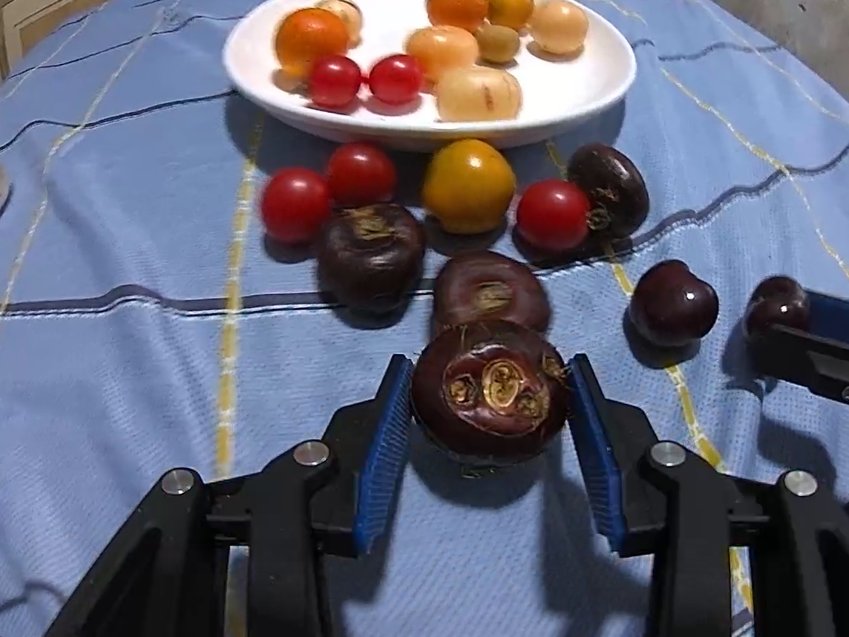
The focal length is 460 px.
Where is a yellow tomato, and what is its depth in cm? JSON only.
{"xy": [467, 193], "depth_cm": 17.2}
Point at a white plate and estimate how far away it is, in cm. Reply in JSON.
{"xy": [562, 93], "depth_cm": 26.7}
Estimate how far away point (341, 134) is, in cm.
18.9
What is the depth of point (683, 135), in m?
0.265
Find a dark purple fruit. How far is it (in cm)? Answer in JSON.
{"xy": [673, 306], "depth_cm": 14.9}
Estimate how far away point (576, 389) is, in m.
0.106
